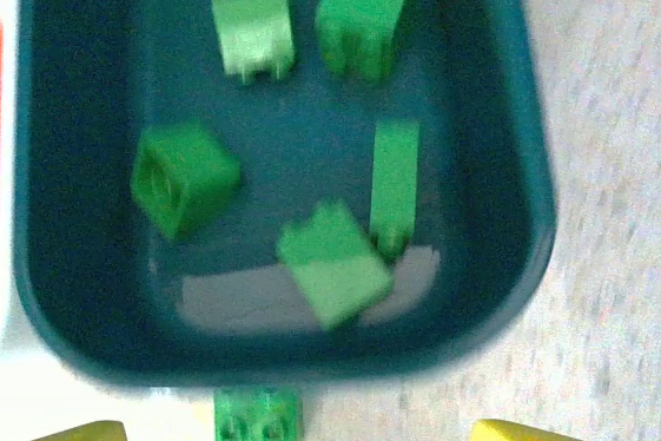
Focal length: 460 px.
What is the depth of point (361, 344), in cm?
18.1
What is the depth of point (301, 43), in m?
0.21
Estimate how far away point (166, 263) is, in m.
0.20
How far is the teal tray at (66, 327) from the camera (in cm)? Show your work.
Actual size ≈ 16.4 cm
Edge pixels: (14, 185), (553, 185)
Size in the image = 553 − 14 = 539 px
Distance = focal length × actual size / size in the image = 460 × 16.4 / 539 = 14.0 cm
